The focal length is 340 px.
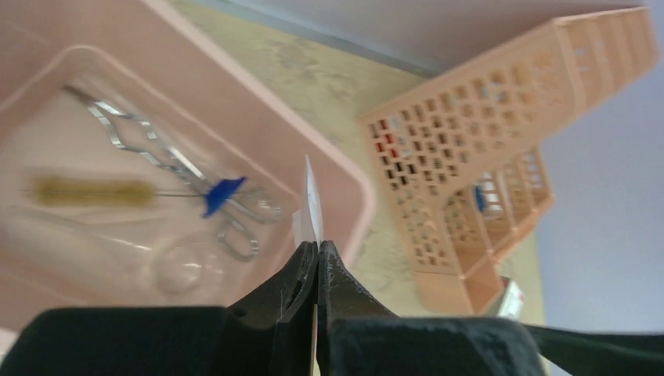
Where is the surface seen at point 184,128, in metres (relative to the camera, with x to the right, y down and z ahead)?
(-0.156, -0.064, 0.342)

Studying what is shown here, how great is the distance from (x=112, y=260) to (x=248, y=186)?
0.487 ft

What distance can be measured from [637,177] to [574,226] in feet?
0.47

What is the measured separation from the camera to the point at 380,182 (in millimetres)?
503

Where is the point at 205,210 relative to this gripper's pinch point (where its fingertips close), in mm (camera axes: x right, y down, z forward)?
(-130, -5, 203)

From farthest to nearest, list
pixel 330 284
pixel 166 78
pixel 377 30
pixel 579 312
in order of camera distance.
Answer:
pixel 579 312 > pixel 377 30 > pixel 166 78 > pixel 330 284

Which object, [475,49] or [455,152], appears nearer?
[455,152]

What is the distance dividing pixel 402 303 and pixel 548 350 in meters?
0.29

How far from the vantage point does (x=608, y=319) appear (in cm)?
65.5

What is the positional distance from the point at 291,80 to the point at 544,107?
293 mm

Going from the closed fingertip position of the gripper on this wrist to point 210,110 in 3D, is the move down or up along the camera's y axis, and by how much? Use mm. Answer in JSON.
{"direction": "up", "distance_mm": 99}

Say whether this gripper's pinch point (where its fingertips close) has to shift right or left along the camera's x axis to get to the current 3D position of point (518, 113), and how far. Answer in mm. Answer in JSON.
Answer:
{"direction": "right", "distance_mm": 183}

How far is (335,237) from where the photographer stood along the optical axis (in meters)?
0.30

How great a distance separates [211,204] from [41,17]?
0.589 feet

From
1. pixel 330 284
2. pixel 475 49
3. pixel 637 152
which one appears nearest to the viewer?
pixel 330 284

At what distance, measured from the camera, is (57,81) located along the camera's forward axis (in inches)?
11.29

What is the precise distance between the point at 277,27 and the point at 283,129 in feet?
0.77

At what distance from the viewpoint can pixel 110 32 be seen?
0.26m

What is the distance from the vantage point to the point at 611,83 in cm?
37.9

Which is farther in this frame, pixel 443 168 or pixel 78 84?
pixel 443 168

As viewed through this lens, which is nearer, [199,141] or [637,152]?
[199,141]

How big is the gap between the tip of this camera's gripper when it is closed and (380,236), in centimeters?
35.8

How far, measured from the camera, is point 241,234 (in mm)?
376

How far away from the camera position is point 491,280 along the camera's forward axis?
511 millimetres

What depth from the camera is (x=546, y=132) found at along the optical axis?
309 millimetres

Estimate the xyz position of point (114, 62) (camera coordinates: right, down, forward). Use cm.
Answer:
(-19.7, -11.5, 29.5)

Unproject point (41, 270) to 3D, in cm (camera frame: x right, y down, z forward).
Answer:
(-24.8, 6.6, 27.9)
